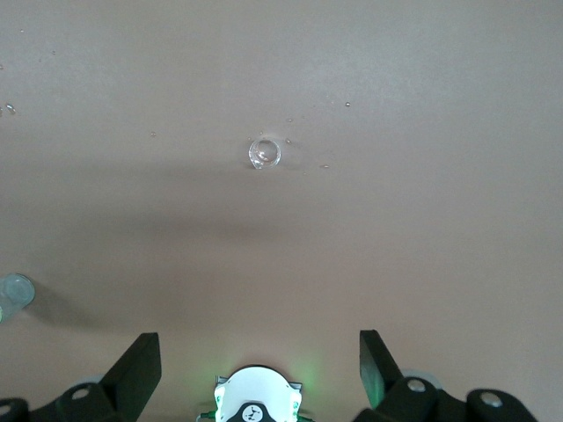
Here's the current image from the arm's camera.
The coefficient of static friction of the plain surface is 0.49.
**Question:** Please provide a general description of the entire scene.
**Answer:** The photo shows a plain, greyish-beige surface with a small, round, transparent object near the middle and a translucent, bluish object partly visible at the left edge. Small clear specks resembling droplets are scattered over the surface. Two black gripper fingers and a white, rounded device appear along the bottom.

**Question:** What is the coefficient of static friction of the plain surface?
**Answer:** 0.49

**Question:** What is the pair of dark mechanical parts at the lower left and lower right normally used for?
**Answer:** Grasping and holding objects

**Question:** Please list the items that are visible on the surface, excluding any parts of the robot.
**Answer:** A small clear round object, a translucent bluish object, and small clear specks

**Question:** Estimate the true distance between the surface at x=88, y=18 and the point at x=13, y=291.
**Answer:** 52.4 cm

